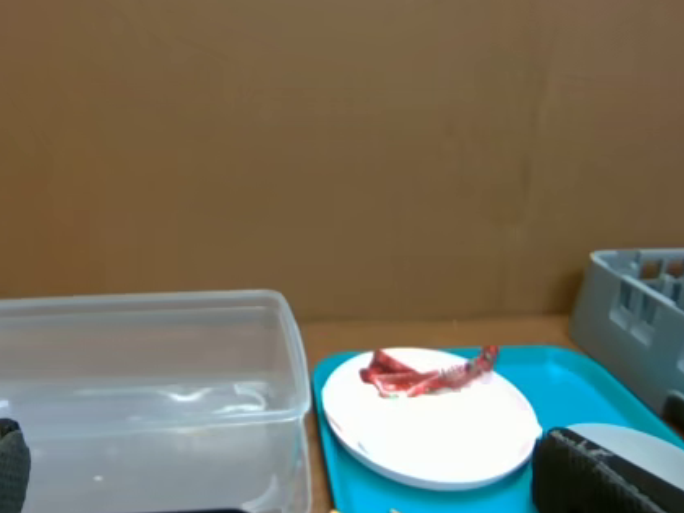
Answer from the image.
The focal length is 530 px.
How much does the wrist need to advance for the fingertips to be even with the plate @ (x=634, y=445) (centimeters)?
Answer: 22.9
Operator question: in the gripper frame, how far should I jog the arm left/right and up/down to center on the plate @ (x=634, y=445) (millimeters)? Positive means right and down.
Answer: [+269, +230]
